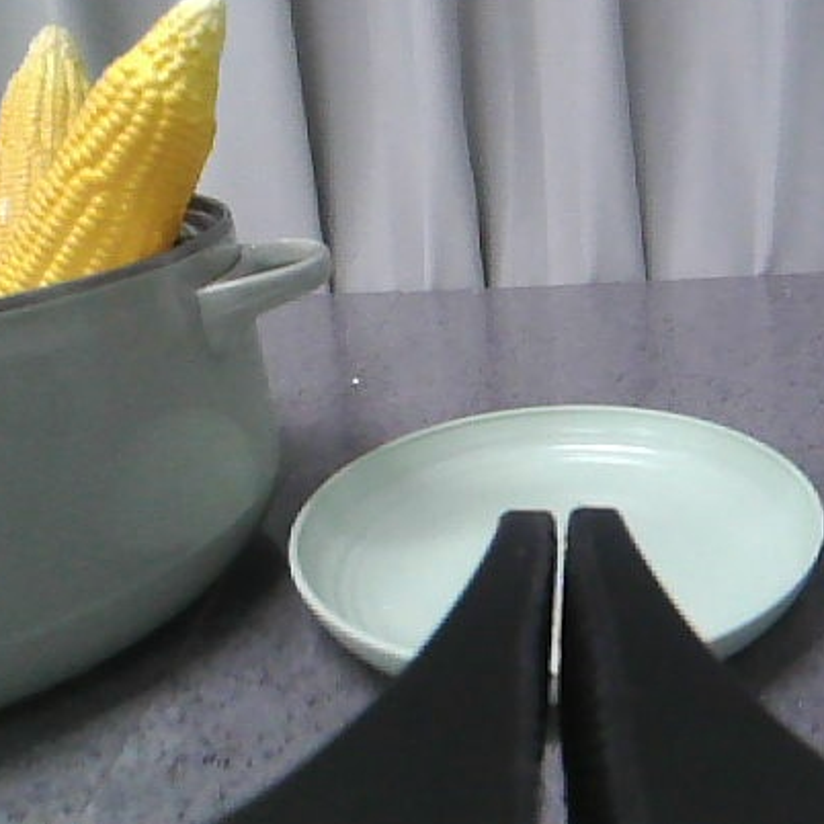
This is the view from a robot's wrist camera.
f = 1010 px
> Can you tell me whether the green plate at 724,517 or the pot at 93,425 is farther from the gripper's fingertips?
The green plate.
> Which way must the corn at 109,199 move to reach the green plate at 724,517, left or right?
Right.
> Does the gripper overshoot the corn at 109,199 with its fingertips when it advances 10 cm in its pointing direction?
No.
